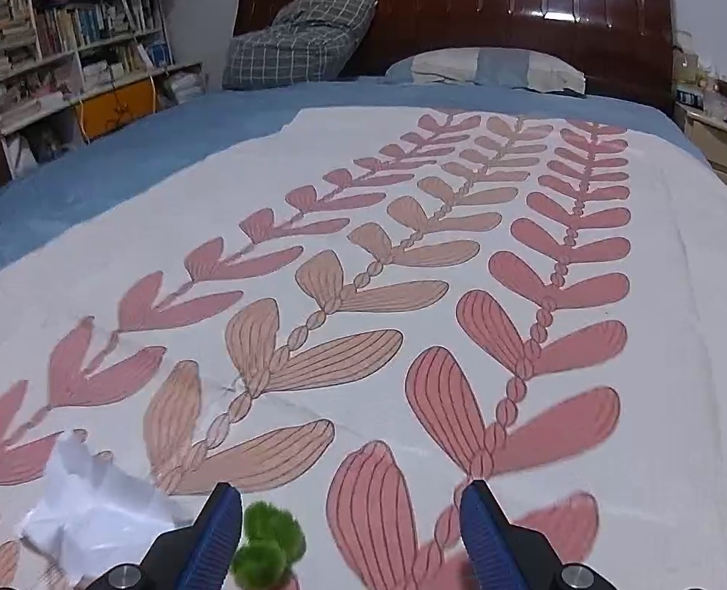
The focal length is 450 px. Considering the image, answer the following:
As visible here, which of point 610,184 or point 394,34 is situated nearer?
point 610,184

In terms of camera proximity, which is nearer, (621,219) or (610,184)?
(621,219)

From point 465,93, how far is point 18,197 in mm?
1060

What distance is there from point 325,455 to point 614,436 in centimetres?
12.3

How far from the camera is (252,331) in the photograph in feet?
0.829

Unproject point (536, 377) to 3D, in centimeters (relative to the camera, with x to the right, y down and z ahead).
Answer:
(8.4, 3.7, 20.5)

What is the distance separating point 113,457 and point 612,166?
1.910 ft

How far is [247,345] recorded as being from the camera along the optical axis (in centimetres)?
24.3

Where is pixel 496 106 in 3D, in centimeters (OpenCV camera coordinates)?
(26.3, -38.7, 82.6)

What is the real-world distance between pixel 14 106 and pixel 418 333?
192.0cm

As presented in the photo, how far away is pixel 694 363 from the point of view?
0.624ft

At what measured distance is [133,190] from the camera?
0.581 m

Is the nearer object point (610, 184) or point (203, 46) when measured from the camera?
point (610, 184)

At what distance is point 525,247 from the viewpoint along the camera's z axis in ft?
1.063

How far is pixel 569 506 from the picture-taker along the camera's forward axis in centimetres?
13.6

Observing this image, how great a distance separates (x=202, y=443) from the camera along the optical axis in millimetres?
185

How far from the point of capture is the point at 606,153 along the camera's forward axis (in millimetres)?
530
